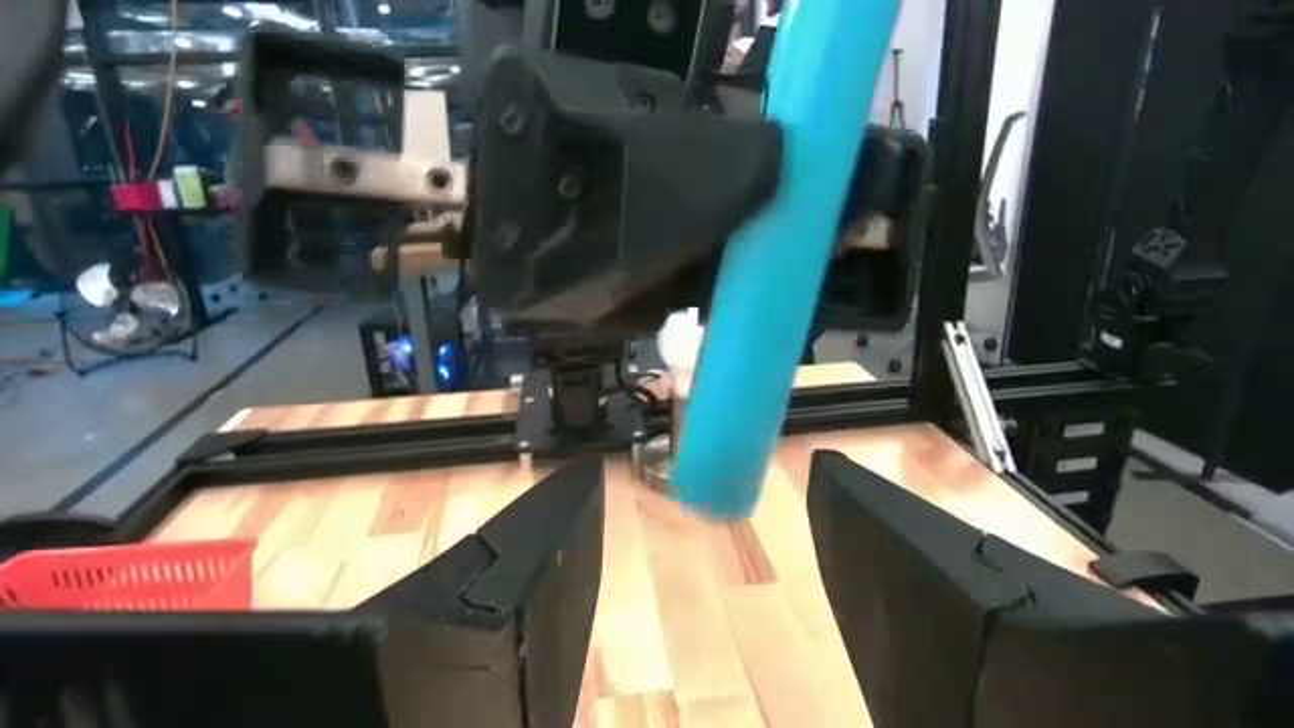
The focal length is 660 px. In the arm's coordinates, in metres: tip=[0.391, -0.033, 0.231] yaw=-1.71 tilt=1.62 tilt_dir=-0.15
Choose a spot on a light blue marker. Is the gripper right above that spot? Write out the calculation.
Light blue marker: at (834, 33)
Spot straight below the gripper: (711, 484)
Error right in the image ~ 0.023 m
Error up in the image ~ 0.004 m
Image right, in the arm's axes = (cos(yaw), sin(yaw)) = (cos(-1.71), sin(-1.71)) = (-0.139, -0.990)
Image up, in the arm's axes = (-sin(yaw), cos(yaw)) = (0.990, -0.139)
Move = error right * image right + error up * image up = 0.023 * (-0.139, -0.990) + 0.004 * (0.990, -0.139) = (0.001, -0.023) m
New position = tip + move = (0.391, -0.033) + (0.001, -0.023) = (0.392, -0.056) m
Length of the move = sqrt(0.001**2 + (-0.023)**2) = 0.023 m
Lined up (within 0.02 m)? 0.023 >= 0.02, so no
